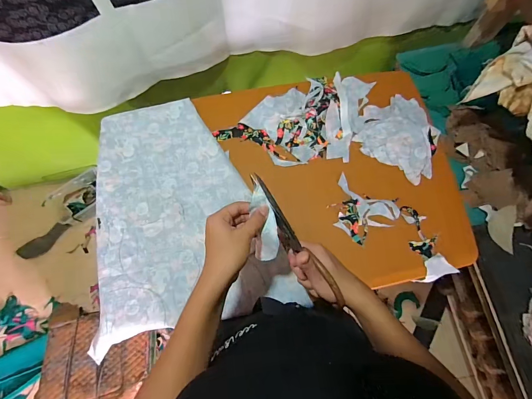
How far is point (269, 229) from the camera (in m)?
0.403
